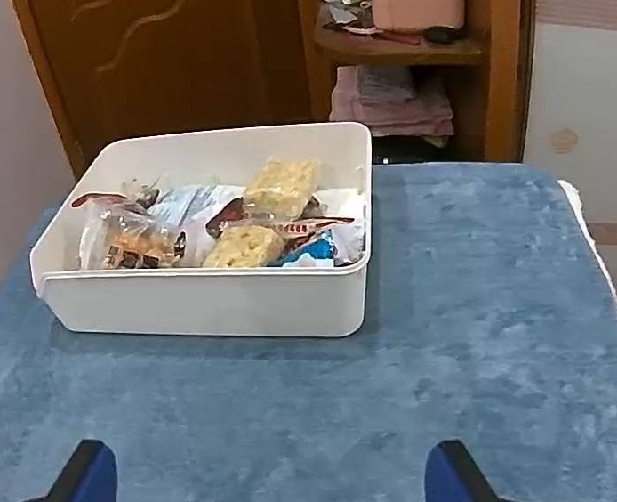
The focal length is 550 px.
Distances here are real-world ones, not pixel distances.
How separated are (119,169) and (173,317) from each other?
25.5 cm

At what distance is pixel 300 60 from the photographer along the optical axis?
1491mm

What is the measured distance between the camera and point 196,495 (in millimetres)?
355

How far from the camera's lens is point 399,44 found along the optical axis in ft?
3.03

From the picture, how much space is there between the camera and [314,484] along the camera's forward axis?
356 mm

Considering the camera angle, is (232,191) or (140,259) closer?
(140,259)

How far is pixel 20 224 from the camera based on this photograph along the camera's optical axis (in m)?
1.45

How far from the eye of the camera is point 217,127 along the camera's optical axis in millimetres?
1645

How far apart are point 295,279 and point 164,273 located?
0.342 ft

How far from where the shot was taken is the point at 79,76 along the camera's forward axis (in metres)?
1.54

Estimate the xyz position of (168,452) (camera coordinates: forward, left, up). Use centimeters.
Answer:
(38.6, 10.6, -15.3)

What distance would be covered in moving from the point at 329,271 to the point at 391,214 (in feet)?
0.68

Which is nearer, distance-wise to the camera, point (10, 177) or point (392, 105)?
point (392, 105)

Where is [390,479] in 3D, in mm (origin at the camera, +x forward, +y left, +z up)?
(353, -59, -157)

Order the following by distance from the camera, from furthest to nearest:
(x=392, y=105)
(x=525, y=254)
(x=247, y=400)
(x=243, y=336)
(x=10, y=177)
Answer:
1. (x=10, y=177)
2. (x=392, y=105)
3. (x=525, y=254)
4. (x=243, y=336)
5. (x=247, y=400)

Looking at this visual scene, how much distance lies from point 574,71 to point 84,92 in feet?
4.58

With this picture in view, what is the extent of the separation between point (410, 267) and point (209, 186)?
263 millimetres

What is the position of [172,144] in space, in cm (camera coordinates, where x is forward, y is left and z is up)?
(61.2, 15.7, 12.5)

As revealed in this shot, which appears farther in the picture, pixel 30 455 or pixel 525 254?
pixel 525 254

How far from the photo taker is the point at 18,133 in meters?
1.43

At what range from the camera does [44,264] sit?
1.573ft

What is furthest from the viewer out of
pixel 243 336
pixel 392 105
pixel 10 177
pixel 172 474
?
pixel 10 177

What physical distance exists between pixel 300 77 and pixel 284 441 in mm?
1309
